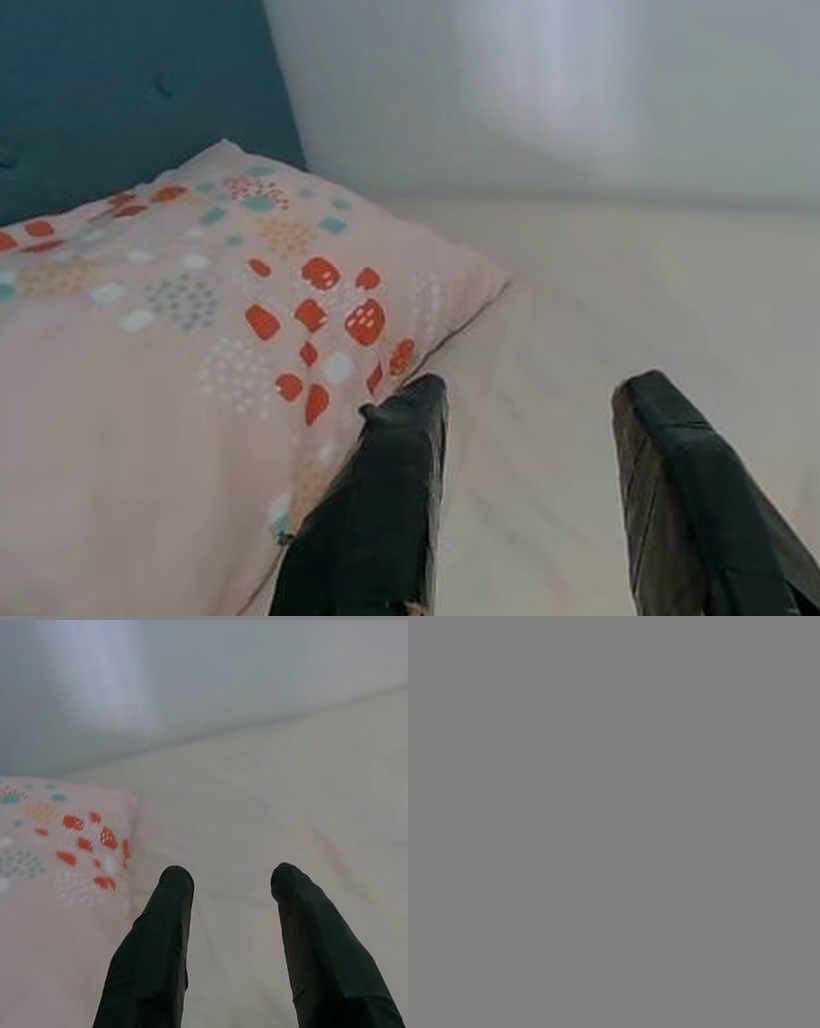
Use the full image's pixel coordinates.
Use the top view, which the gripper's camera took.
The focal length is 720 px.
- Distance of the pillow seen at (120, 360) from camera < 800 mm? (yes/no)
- yes
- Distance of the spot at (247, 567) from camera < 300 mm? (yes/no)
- no
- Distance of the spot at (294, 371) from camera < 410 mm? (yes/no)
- no
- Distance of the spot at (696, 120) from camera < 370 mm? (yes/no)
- no
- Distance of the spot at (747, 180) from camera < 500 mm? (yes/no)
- no
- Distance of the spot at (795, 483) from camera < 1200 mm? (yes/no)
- yes
